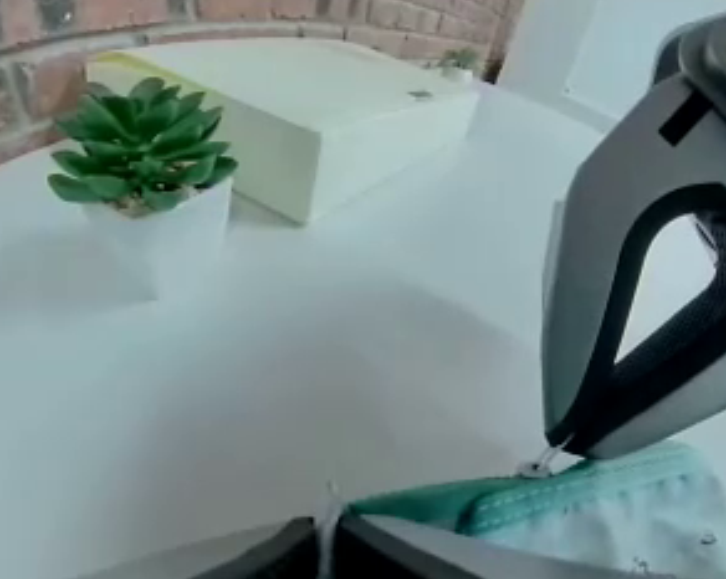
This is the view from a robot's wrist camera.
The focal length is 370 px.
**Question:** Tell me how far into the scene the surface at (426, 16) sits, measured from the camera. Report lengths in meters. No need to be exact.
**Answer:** Approx. 0.77 meters.

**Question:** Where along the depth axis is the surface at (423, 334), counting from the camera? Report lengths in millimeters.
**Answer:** Approx. 177 millimeters.

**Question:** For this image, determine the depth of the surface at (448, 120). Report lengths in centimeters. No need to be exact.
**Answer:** Approx. 36 centimeters.

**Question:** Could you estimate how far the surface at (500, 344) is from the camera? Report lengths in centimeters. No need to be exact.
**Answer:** Approx. 18 centimeters.

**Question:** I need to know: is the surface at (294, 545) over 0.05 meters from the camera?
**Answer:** Yep.

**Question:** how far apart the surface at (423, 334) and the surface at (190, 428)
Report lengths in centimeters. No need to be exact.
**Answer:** Approx. 11 centimeters.

